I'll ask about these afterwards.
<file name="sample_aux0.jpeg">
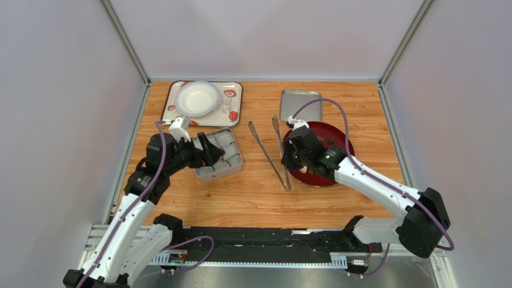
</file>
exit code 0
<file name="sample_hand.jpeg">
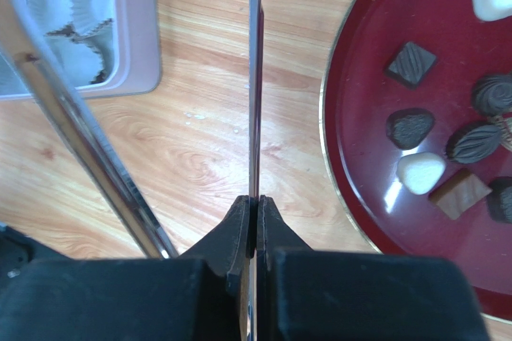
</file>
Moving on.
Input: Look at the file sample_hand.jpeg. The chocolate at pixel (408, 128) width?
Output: Around 1.1 inches, I'd say.
